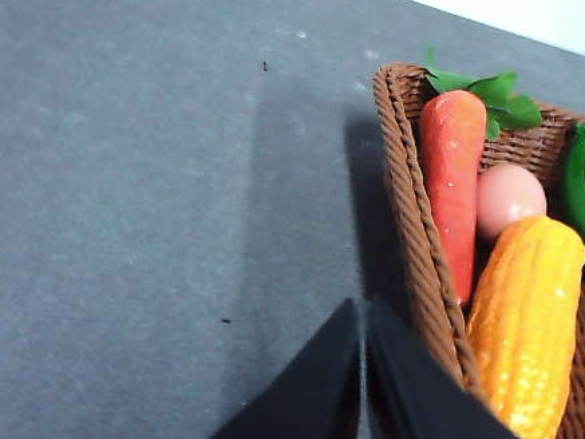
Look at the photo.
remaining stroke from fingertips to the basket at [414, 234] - 122 millimeters.
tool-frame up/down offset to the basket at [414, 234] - 44 millimeters down.
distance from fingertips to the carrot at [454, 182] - 213 millimeters.
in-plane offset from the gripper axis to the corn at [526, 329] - 64 millimeters right and 74 millimeters down.
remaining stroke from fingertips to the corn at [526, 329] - 99 millimeters.
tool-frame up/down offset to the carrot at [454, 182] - 52 millimeters down.
